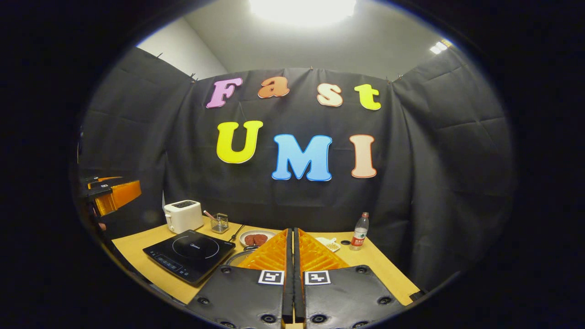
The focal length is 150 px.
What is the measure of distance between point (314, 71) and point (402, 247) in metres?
1.62

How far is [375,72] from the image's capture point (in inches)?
64.19

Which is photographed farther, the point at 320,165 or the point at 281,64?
the point at 281,64

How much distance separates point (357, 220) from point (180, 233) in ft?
3.32

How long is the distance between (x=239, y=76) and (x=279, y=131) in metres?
0.71

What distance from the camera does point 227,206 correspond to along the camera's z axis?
88.0 centimetres

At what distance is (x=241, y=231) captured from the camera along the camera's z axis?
28.95 inches

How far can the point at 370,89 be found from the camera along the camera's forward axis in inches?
34.44

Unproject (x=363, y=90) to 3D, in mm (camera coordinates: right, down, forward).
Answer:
(533, -668, 882)

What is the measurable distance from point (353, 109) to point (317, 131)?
0.33 m

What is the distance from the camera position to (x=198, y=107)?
2.950ft

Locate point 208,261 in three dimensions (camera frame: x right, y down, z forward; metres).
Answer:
(-0.294, 0.365, 0.344)

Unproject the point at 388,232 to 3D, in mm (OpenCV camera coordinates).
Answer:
(645, 500, 753)

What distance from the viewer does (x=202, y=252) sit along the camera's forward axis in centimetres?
38.9

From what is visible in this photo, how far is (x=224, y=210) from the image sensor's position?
34.58 inches

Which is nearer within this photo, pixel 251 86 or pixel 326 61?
pixel 251 86

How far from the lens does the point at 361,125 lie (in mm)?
860

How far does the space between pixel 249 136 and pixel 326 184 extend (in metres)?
0.58

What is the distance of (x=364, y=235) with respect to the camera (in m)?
0.54

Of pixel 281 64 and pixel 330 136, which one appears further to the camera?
pixel 281 64

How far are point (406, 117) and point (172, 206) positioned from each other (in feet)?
5.06
